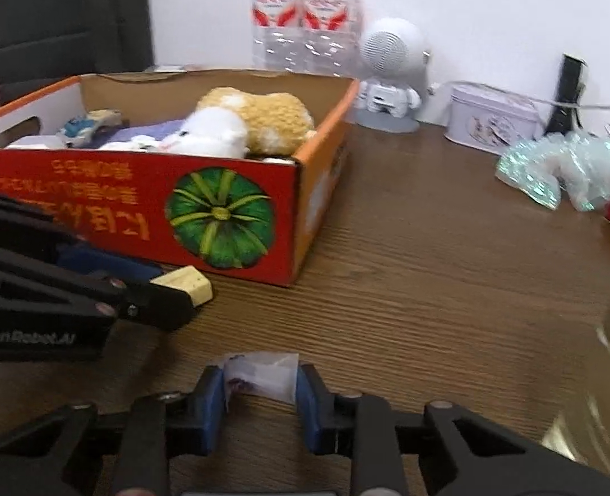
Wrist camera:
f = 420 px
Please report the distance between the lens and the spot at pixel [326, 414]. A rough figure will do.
9 cm
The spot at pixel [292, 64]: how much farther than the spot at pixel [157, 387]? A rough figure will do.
31 cm
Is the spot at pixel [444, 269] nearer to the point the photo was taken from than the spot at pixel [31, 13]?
yes
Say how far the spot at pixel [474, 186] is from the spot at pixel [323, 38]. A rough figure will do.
24 cm
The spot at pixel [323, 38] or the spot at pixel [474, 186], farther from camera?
the spot at pixel [323, 38]
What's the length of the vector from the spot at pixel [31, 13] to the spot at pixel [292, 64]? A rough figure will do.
38 cm
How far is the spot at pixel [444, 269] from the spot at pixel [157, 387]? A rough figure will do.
17 cm
